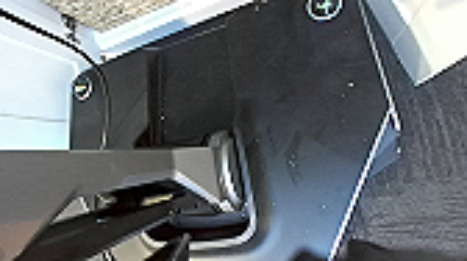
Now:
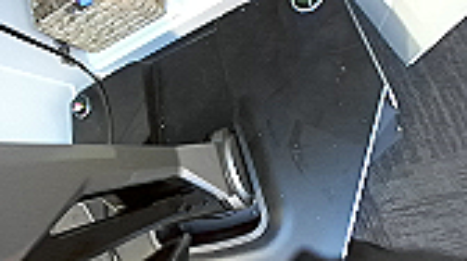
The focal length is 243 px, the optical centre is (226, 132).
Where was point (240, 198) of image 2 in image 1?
[231, 204]
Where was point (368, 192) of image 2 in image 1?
[359, 207]
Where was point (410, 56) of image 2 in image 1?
[419, 76]
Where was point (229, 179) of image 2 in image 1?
[223, 183]
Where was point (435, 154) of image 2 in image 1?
[429, 175]
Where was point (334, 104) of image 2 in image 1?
[337, 119]
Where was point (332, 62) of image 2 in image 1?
[340, 77]
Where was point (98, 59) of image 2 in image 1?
[103, 39]
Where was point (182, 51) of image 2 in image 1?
[189, 42]
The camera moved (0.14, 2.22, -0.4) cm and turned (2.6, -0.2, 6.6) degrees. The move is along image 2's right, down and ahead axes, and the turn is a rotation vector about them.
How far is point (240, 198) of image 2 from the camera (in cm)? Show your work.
In image 1: (231, 204)
Lens distortion: small
With the camera's turn undone = (231, 204) rotated by (-2.6, 0.2, -6.6) degrees = (241, 215)
Shift in y = 215 - 198 = 17 px
Pixels from centre = 215 - 132 = 83 px
Depth = (focal length * move down - pixels from centre * move ahead) / shift = (243 * 2.22 - 83 * (-0.4)) / 17 = (539.46 - (-33.2)) / 17 = 572.66 / 17 = 33.7 cm
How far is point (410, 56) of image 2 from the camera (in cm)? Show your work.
In image 1: (419, 76)
Lens distortion: small
With the camera's turn undone = (419, 76) rotated by (-2.6, 0.2, -6.6) degrees = (411, 66)
Shift in y = 66 - 56 = 10 px
Pixels from centre = 66 - 132 = -66 px
Depth = (focal length * move down - pixels from centre * move ahead) / shift = (243 * 2.22 - (-66) * (-0.4)) / 10 = (539.46 - 26.4) / 10 = 513.06 / 10 = 51.3 cm
